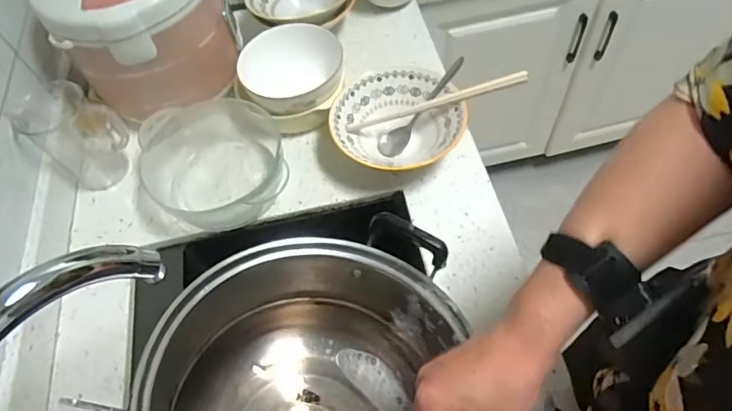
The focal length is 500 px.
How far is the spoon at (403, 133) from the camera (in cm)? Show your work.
Edge pixels: (464, 59), (377, 148)
Physical size across the line of sight ≈ 17.3 cm
Size in pixels = √((464 - 377)² + (148 - 59)²) = 124 px
Distance from the camera = focal length · physical size / size in pixels = 500 · 17.3 / 124 = 69.8 cm
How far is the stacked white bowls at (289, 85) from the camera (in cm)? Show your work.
Edge pixels: (291, 23), (290, 135)
Physical size across the line of sight ≈ 16.4 cm
Size in pixels = √((291 - 290)² + (135 - 23)²) = 112 px
Distance from the camera = focal length · physical size / size in pixels = 500 · 16.4 / 112 = 73.2 cm
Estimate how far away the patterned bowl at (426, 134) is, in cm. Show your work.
Edge pixels: (327, 119), (468, 119)
Physical size across the line of sight ≈ 19.5 cm
Size in pixels = 468 - 327 = 141 px
Distance from the camera = focal length · physical size / size in pixels = 500 · 19.5 / 141 = 69.1 cm
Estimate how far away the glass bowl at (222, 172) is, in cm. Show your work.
Edge pixels: (138, 164), (287, 165)
Physical size across the line of sight ≈ 20.5 cm
Size in pixels = √((287 - 138)² + (165 - 164)²) = 149 px
Distance from the camera = focal length · physical size / size in pixels = 500 · 20.5 / 149 = 68.8 cm
